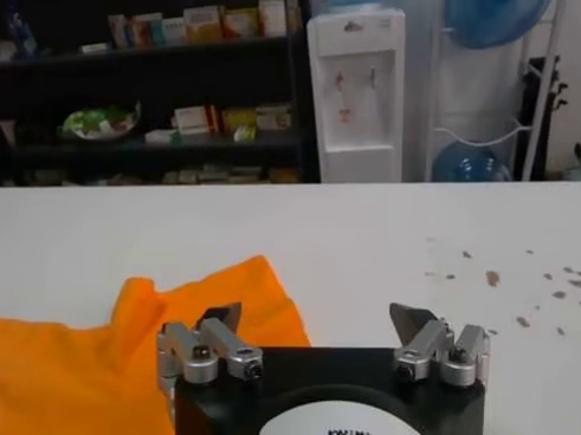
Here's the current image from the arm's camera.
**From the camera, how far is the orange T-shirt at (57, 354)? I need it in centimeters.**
About 27.0cm.

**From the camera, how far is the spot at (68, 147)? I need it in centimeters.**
About 175.7cm.

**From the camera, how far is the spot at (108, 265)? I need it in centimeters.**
About 35.8cm.

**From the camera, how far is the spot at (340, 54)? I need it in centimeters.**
About 121.8cm.

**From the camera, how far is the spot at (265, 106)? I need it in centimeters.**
About 163.0cm.

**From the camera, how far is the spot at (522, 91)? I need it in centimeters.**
About 145.8cm.

